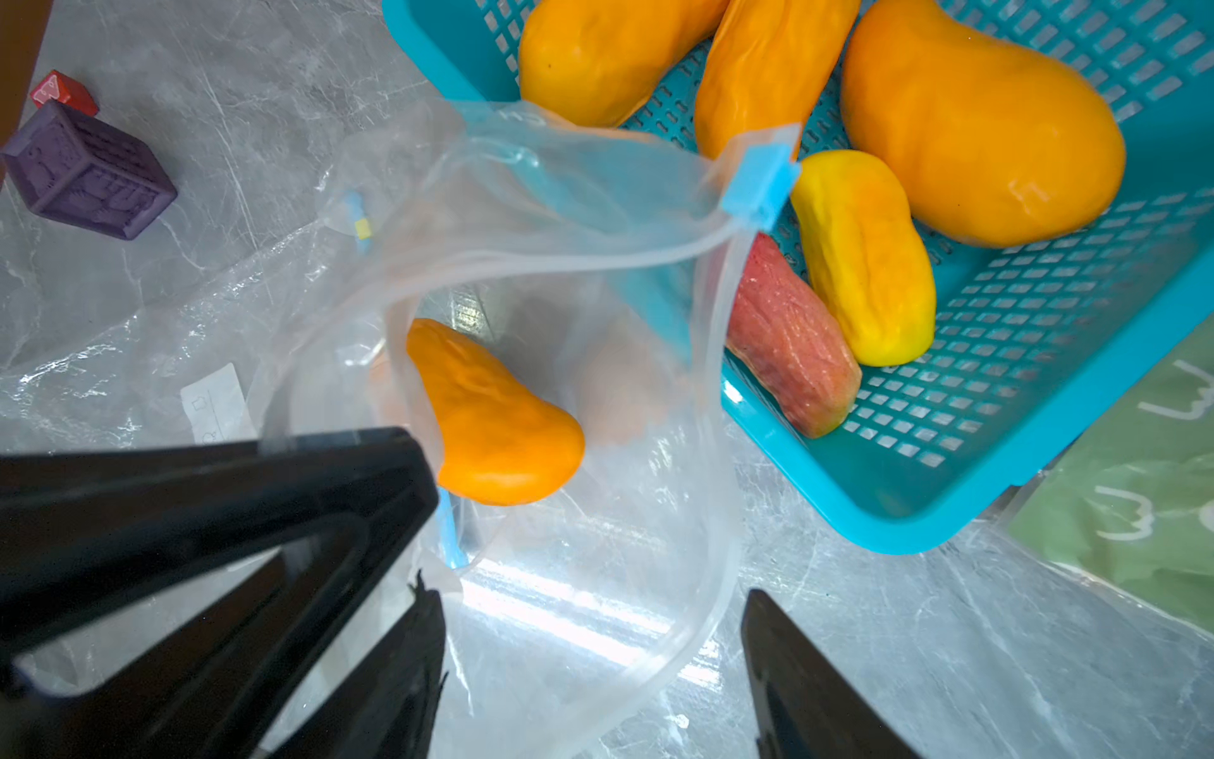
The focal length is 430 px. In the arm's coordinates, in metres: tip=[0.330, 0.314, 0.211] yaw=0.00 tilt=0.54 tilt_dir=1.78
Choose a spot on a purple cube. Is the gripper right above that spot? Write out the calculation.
Purple cube: at (107, 203)
Spot straight below the gripper: (631, 471)
Gap right in the image ≈ -0.378 m
Gap up in the image ≈ 0.174 m
Image right, in the arm's axes = (cos(yaw), sin(yaw)) = (cos(0.00), sin(0.00)) = (1.000, 0.000)
Image up, in the arm's axes = (-sin(yaw), cos(yaw)) = (0.000, 1.000)
Move = gap right × image right + gap up × image up = -0.378 × (1.000, 0.000) + 0.174 × (0.000, 1.000) = (-0.378, 0.174) m
Target = tip + move = (0.330, 0.314) + (-0.378, 0.174) = (-0.048, 0.488) m
Distance to move = √((-0.378)² + 0.174²) = 0.416 m
Lined up (within 0.02 m)? 0.416 ≥ 0.02, so no
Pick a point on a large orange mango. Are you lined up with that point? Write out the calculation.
Large orange mango: at (993, 130)
Spot straight below the gripper: (631, 471)
Gap right in the image ≈ 0.177 m
Gap up in the image ≈ 0.167 m
Image right, in the arm's axes = (cos(yaw), sin(yaw)) = (cos(0.00), sin(0.00)) = (1.000, 0.000)
Image up, in the arm's axes = (-sin(yaw), cos(yaw)) = (0.000, 1.000)
Move = gap right × image right + gap up × image up = 0.177 × (1.000, 0.000) + 0.167 × (0.000, 1.000) = (0.177, 0.167) m
Target = tip + move = (0.330, 0.314) + (0.177, 0.167) = (0.507, 0.481) m
Distance to move = √(0.177² + 0.167²) = 0.243 m
Lined up (within 0.02 m)? 0.243 ≥ 0.02, so no
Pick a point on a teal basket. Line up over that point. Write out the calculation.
Teal basket: at (1064, 314)
Spot straight below the gripper: (631, 471)
Gap right in the image ≈ 0.196 m
Gap up in the image ≈ 0.081 m
Image right, in the arm's axes = (cos(yaw), sin(yaw)) = (cos(0.00), sin(0.00)) = (1.000, 0.000)
Image up, in the arm's axes = (-sin(yaw), cos(yaw)) = (0.000, 1.000)
Move = gap right × image right + gap up × image up = 0.196 × (1.000, 0.000) + 0.081 × (0.000, 1.000) = (0.196, 0.081) m
Target = tip + move = (0.330, 0.314) + (0.196, 0.081) = (0.526, 0.395) m
Distance to move = √(0.196² + 0.081²) = 0.212 m
Lined up before moving (within 0.02 m)? 0.212 ≥ 0.02, so no
